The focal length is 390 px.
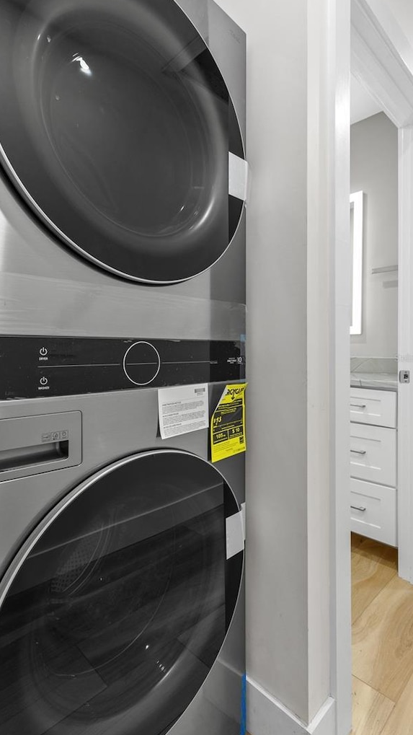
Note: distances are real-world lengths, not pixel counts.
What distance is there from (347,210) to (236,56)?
460mm

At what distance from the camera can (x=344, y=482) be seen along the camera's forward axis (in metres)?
0.97

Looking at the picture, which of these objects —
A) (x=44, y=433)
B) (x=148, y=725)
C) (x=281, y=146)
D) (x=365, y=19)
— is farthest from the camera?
(x=365, y=19)

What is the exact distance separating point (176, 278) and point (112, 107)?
31cm

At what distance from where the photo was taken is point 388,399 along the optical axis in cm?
179

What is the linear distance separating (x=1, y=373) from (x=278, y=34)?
989mm

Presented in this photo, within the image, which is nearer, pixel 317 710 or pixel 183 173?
pixel 183 173

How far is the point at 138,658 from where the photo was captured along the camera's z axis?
0.74 m

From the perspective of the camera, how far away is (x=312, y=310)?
2.94ft

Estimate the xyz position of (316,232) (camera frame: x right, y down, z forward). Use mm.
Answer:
(254, -313, 897)

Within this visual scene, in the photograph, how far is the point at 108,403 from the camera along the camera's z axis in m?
0.67

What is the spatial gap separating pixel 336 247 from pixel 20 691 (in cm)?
100

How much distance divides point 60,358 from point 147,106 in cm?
49

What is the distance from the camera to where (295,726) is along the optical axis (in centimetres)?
92

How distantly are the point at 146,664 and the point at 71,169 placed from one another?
89cm

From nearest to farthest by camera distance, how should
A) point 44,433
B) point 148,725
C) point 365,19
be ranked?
point 44,433, point 148,725, point 365,19

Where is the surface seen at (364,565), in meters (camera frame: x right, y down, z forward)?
(0.74, 0.92, 1.85)

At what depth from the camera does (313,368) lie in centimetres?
90

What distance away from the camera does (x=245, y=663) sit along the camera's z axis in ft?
3.36

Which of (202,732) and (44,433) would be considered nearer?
(44,433)

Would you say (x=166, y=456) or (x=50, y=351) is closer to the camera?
(x=50, y=351)

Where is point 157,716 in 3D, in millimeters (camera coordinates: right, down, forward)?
(-94, 665, 763)

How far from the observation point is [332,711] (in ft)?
3.17
